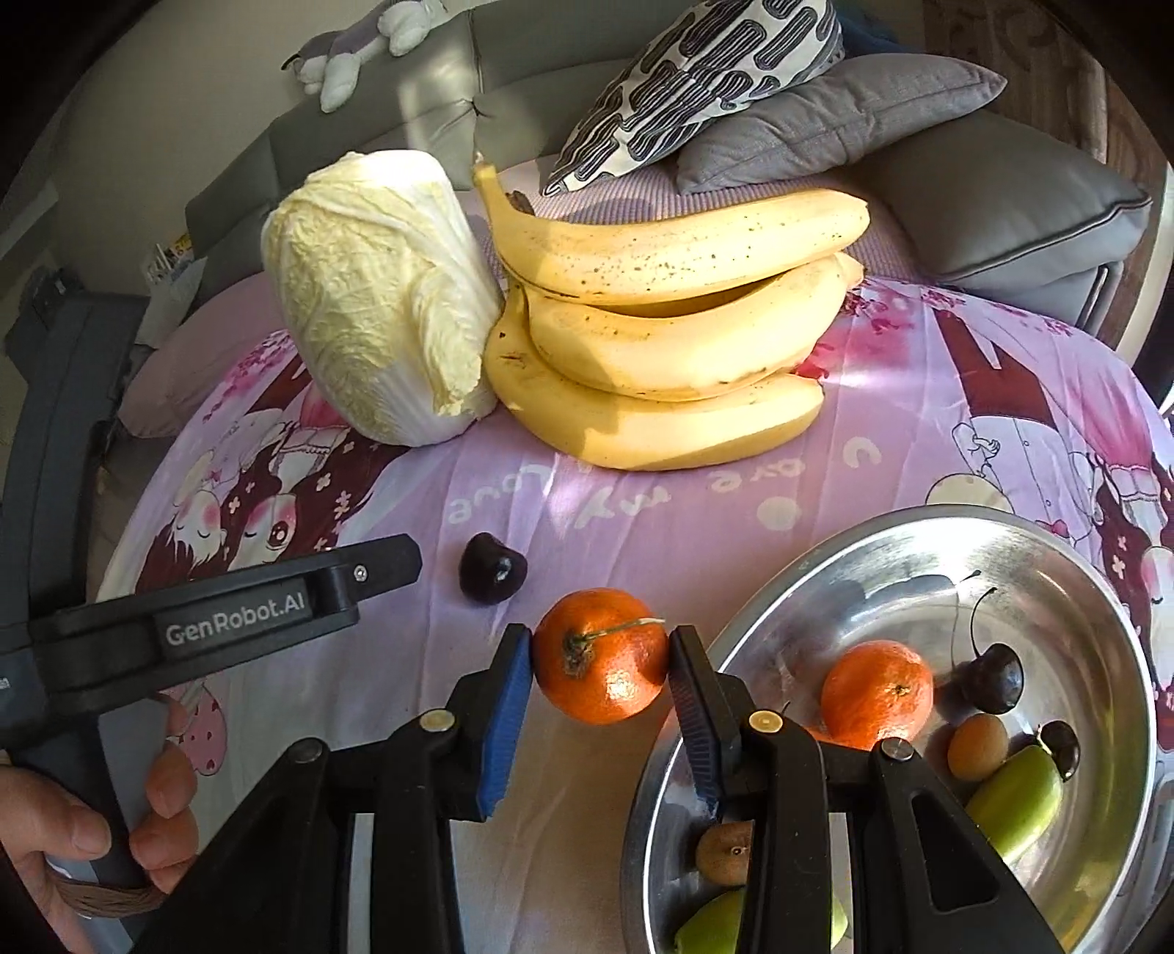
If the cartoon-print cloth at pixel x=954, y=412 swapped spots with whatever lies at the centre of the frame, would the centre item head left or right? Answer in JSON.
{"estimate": "right"}
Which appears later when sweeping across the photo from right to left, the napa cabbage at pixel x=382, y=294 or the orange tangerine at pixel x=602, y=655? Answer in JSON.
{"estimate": "the napa cabbage"}
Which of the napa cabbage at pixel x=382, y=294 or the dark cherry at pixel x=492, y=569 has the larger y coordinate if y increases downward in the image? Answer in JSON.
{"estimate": "the dark cherry"}
